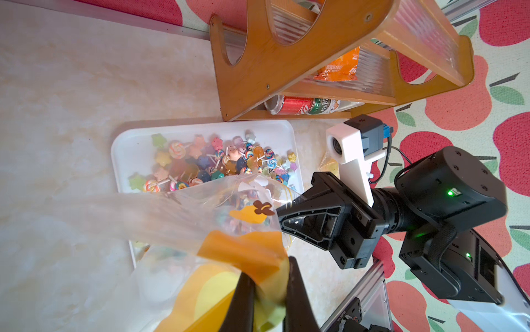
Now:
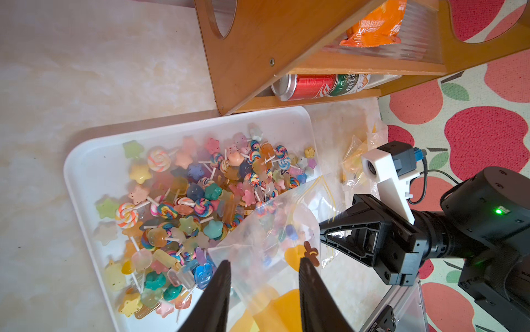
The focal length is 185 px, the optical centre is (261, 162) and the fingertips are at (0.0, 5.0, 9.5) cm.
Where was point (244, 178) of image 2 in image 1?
[240, 171]
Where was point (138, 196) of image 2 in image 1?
[162, 174]
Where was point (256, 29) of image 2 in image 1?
[258, 64]
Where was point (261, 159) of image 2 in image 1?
[254, 157]
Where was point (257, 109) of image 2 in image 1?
[252, 119]
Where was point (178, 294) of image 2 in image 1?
[185, 257]
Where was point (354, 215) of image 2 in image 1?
[313, 199]
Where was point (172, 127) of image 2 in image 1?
[188, 126]
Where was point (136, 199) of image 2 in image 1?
[160, 177]
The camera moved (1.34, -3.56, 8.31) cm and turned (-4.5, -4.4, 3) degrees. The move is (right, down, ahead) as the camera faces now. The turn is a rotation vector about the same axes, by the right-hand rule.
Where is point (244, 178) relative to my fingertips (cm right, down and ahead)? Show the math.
Match in image 1: (240, 171)
Lens distortion: small
Without the rotation = (240, 171) rotated by (4.5, 4.4, -3) degrees = (254, 157)
Shift in y = 157 - 178 = -21 px
Pixels from centre = 157 - 162 = -5 px
Depth = (focal length * move down - pixels from centre * move ahead) / shift = (185 * (-3.56) - (-5) * 8.31) / (-21) = (-658.6 - (-41.55)) / (-21) = -617.05 / (-21) = 29.4 cm
Right of the camera ≈ -2.6 cm
Down from the camera ≈ 2.4 cm
Offset = (right, down, depth) - fingertips = (-2.6, 2.4, 29.4) - (0.0, 5.0, 9.5) = (-2.6, -2.6, 19.9) cm
Is that point where the fingertips would close? no
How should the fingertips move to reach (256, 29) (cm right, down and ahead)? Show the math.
Match in image 1: (258, 64)
Lens distortion: small, but non-square pixels can throw off triangulation
Estimated depth ≈ 17.7 cm
Right of the camera ≈ -0.5 cm
Down from the camera ≈ -11.9 cm
Offset = (right, down, depth) - fingertips = (-0.5, -11.9, 17.7) - (0.0, 5.0, 9.5) = (-0.5, -16.9, 8.2) cm
Is that point where the fingertips would close? no
